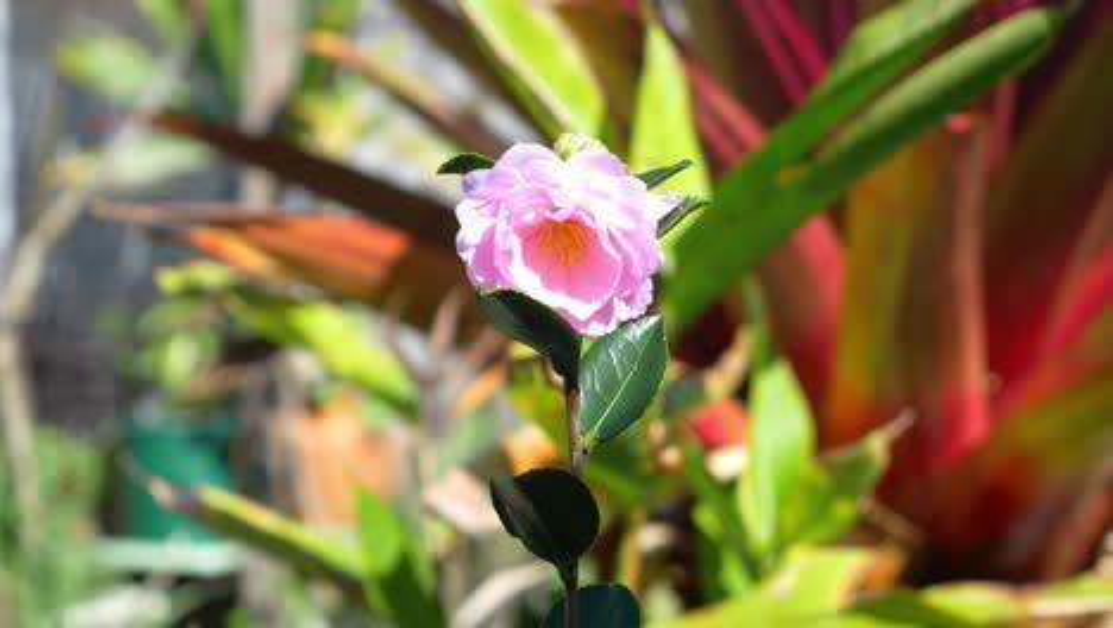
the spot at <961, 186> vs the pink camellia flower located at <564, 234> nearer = The pink camellia flower located at <564, 234>
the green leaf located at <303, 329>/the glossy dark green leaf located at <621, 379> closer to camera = The glossy dark green leaf
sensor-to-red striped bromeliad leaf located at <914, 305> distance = 1.37 metres
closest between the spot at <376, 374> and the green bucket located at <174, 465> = The spot at <376, 374>
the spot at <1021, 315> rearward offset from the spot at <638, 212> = 0.63 metres
